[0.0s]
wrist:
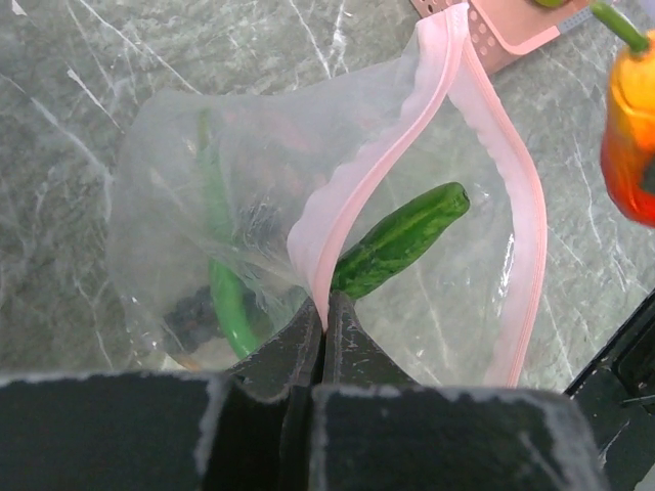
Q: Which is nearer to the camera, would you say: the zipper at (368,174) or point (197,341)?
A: The zipper at (368,174)
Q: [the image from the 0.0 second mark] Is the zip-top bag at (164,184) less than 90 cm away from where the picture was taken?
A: Yes
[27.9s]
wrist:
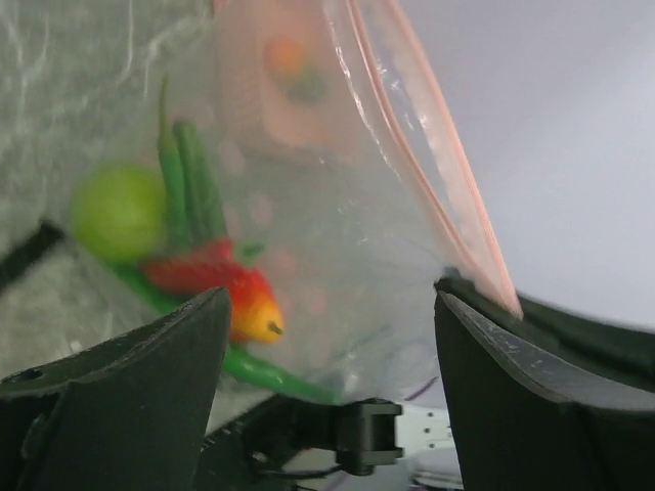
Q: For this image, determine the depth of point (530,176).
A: Around 63.9 cm
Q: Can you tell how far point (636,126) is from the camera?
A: Around 55.4 cm
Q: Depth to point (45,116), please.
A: Around 40.7 cm
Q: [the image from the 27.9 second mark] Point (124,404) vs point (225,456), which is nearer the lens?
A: Point (124,404)
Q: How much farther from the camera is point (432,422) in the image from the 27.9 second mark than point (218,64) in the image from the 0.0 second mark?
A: 7.2 cm
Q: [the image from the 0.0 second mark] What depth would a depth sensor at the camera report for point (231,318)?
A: Around 38.1 cm
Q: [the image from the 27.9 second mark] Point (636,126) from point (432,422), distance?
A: Around 46.2 cm
